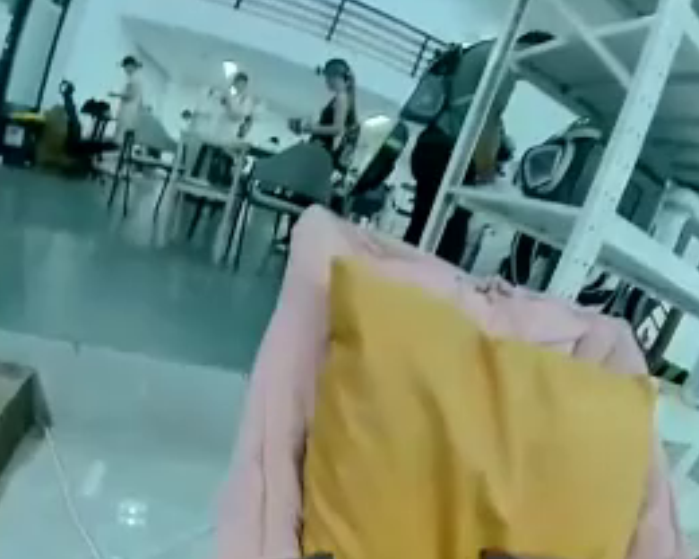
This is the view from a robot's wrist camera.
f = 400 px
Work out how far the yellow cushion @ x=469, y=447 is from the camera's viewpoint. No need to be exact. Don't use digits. Three hundred sixty millimetres
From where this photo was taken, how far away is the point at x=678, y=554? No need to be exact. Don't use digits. Three hundred sixty-nine millimetres
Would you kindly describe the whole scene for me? This is a tilted view of a bright indoor space with a shiny floor, where a seat with soft padding and a cushion fills the foreground. Metal shelving holding some items stands on the right. Further back, people are gathered around tables and chairs, with a railing above them.
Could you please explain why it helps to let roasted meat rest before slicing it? Resting lets the juices settle and thicken, so less of them runs out when the meat is sliced.
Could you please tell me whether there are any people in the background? Yes, there are several people in the background.
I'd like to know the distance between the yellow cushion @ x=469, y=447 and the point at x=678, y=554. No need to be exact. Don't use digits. Three hundred ninety-nine millimetres
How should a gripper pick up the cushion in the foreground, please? Please pinch a top corner or edge of the fabric firmly and lift slowly, since the cushion looks soft and may sag.
